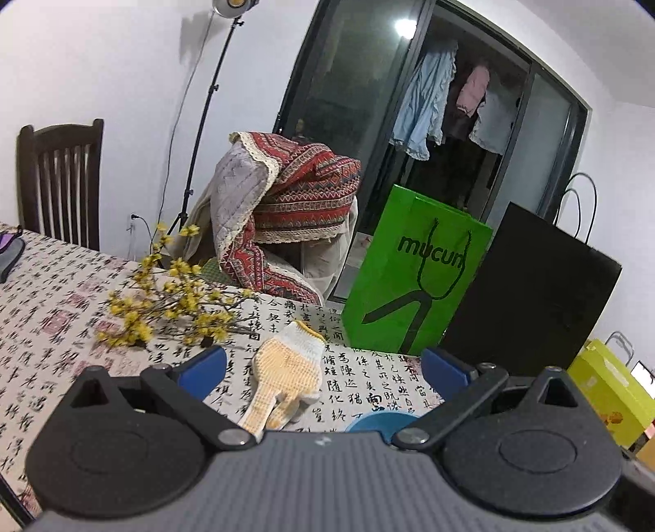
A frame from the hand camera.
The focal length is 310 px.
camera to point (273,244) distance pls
The distance from the camera to point (273,244) is 114.4 centimeters.
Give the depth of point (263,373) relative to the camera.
The distance between the lens and point (263,373) is 37.9 centimeters.
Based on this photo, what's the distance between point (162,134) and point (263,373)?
The vector from point (162,134) to point (263,373) has a length of 158.3 centimeters.
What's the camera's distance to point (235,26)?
Seen from the camera, point (235,26) lies at a depth of 114.9 centimeters.
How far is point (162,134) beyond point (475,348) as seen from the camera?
Along the viewing axis, point (162,134) lies beyond point (475,348) by 87.8 centimeters.
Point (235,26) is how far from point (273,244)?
The estimated distance from point (235,26) to point (273,244) is 119.1 centimeters.
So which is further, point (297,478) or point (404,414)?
Between point (297,478) and point (404,414), the more distant from the lens is point (404,414).
